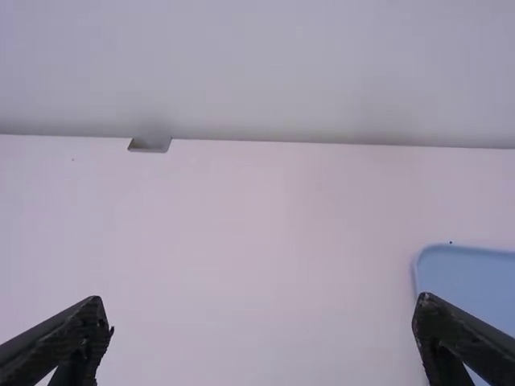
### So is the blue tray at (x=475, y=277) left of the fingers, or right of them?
right

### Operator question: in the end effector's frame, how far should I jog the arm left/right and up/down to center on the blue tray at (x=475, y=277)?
right 0.227m, then down 0.148m

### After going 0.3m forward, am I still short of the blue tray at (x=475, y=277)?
no

